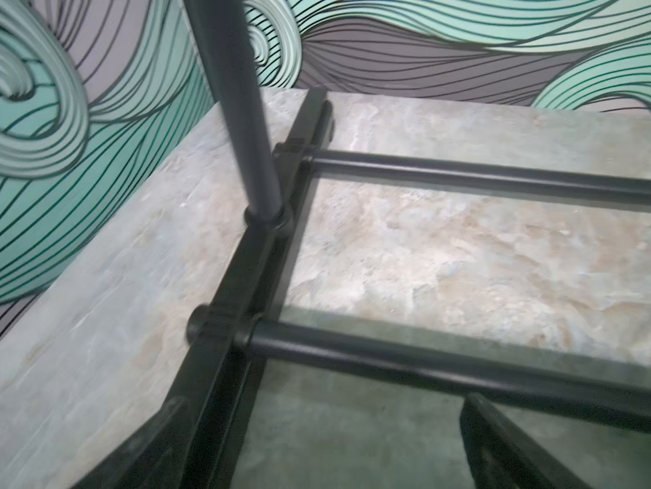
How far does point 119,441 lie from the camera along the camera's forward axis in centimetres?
14.4

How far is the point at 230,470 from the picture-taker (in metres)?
0.129

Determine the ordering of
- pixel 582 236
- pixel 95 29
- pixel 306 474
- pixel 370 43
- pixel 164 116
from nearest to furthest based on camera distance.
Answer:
pixel 306 474 < pixel 582 236 < pixel 95 29 < pixel 164 116 < pixel 370 43

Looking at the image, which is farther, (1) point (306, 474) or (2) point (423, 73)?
(2) point (423, 73)

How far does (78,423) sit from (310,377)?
13.1 centimetres

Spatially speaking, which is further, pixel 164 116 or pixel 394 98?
pixel 394 98

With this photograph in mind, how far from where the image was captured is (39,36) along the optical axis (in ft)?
0.671

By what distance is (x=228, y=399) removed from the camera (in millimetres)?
131

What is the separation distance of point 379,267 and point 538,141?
254mm

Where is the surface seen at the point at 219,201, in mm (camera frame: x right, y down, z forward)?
(-100, -37, 259)

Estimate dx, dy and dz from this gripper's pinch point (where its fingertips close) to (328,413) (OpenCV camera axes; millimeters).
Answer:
(2, 34, 55)

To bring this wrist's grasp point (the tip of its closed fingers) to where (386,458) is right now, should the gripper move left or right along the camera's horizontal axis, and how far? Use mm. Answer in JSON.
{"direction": "right", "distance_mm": 31}

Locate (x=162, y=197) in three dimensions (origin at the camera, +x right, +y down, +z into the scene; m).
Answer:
(-0.160, -0.043, 0.271)

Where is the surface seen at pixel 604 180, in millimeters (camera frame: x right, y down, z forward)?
(233, -50, 229)

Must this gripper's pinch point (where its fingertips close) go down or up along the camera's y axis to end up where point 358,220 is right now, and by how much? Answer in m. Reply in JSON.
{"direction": "up", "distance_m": 0.071}

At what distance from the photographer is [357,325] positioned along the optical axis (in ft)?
0.589

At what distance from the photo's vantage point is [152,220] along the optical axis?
0.252 metres

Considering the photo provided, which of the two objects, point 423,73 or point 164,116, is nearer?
point 164,116

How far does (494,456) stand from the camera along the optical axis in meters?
0.075

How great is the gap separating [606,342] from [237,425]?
0.223 metres

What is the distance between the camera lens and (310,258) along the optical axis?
212 millimetres

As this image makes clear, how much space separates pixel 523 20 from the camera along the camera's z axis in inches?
12.77

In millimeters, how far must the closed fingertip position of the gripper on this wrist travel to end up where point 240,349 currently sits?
65

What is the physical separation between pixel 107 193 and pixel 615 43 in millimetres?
571

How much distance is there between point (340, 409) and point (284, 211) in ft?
0.403

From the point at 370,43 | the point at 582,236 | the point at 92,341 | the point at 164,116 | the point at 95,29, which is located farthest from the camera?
the point at 370,43

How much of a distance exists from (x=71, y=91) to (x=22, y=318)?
171mm
